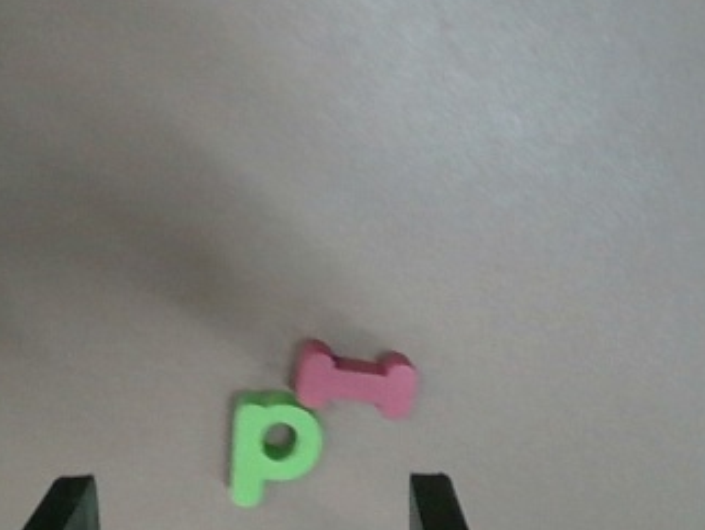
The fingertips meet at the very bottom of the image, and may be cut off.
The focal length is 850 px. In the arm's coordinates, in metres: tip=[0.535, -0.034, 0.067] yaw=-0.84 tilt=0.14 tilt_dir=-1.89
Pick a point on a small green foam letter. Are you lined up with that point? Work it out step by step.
Small green foam letter: pixel (263, 456)
Where the gripper would land: (248, 354)
Offset right in the image ≈ 0.003 m
Offset up in the image ≈ -0.028 m
Image right, in the arm's axes = (cos(yaw), sin(yaw)) = (cos(-0.84), sin(-0.84)) = (0.667, -0.745)
Image up, in the arm's axes = (-sin(yaw), cos(yaw)) = (0.745, 0.667)
Move = offset right · image right + offset up · image up = 0.003 · (0.667, -0.745) + (-0.028) · (0.745, 0.667) = (-0.019, -0.021) m
Goal = tip + move = (0.535, -0.034) + (-0.019, -0.021) = (0.516, -0.055) m
Length of the move = √((-0.019)² + (-0.021)²) = 0.028 m
Lined up (within 0.02 m)? 0.028 ≥ 0.02, so no
